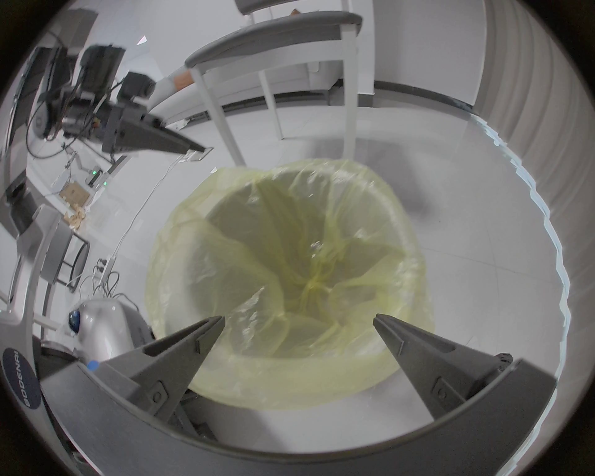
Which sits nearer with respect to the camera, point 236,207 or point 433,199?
point 236,207

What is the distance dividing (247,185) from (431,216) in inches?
19.56

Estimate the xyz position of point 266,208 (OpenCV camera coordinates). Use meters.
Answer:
(-0.043, -0.042, 0.219)

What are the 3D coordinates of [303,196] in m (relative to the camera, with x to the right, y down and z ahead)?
(0.008, -0.057, 0.210)

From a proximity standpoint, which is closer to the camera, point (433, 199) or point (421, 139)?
point (433, 199)

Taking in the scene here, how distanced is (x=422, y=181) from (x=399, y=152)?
183 millimetres

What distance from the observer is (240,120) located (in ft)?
3.451

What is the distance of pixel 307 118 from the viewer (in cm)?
83.3

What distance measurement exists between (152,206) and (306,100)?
4.404 ft

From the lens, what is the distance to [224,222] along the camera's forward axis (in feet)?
0.641

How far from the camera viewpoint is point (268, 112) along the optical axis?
1.028 m

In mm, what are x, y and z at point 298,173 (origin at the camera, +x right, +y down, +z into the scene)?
(1, -83, 198)

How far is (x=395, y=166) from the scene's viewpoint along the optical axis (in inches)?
20.19

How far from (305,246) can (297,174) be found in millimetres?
120

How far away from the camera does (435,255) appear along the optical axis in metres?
0.332

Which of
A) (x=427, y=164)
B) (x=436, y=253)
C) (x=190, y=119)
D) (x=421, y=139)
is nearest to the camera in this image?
(x=436, y=253)

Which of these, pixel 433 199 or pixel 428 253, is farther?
pixel 433 199

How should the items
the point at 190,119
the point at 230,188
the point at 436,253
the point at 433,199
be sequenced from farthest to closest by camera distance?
the point at 190,119
the point at 433,199
the point at 436,253
the point at 230,188

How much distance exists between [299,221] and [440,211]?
18.43 inches

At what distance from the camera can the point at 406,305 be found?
0.103 metres

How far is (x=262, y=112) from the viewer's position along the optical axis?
1055mm

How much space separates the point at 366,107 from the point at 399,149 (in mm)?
572

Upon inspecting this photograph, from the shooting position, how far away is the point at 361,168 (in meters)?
0.165
